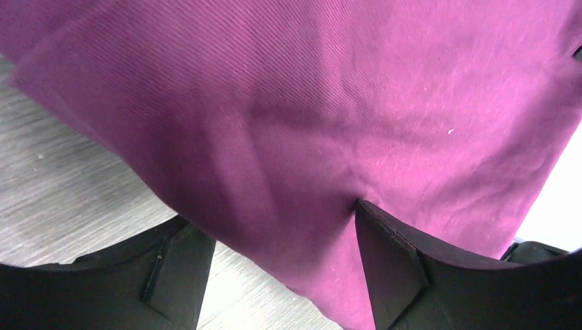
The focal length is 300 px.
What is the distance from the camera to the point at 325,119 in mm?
125

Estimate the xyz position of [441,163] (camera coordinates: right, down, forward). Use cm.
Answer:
(10.2, -0.3, 19.9)

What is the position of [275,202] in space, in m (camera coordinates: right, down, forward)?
(-0.006, 0.014, 0.120)

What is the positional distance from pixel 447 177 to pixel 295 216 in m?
0.135

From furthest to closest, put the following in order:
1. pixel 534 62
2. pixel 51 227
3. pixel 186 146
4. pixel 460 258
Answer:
pixel 534 62 → pixel 51 227 → pixel 186 146 → pixel 460 258

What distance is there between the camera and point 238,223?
11.4 centimetres

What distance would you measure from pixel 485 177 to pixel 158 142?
0.230m

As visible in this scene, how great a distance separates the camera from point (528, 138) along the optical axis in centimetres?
23.8

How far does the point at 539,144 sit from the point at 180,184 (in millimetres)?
279

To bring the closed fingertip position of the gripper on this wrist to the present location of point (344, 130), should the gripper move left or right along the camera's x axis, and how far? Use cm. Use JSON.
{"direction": "right", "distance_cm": 2.7}

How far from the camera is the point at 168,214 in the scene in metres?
0.162

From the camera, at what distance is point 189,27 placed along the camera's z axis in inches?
3.42

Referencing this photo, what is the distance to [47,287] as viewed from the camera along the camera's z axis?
0.047 metres

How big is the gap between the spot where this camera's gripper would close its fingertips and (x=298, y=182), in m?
0.029

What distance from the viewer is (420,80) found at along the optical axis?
0.532ft

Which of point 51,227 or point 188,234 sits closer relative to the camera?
point 188,234

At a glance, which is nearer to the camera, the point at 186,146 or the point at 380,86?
the point at 186,146

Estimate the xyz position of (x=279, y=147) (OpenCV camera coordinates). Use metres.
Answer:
(-0.004, -0.008, 0.115)

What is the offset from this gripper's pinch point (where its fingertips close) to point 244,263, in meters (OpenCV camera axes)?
(-0.031, 0.053, 0.068)

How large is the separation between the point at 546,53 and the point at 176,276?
296mm

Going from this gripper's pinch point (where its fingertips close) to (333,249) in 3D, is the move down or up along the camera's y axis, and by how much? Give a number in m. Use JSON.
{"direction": "down", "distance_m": 0.023}

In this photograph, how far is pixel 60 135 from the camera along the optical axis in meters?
0.117

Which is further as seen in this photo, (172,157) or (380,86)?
(380,86)

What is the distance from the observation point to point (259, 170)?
112 mm

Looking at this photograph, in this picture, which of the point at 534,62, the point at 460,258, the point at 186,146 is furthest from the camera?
the point at 534,62

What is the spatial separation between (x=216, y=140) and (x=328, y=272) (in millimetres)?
89

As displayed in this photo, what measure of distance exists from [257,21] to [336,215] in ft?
0.292
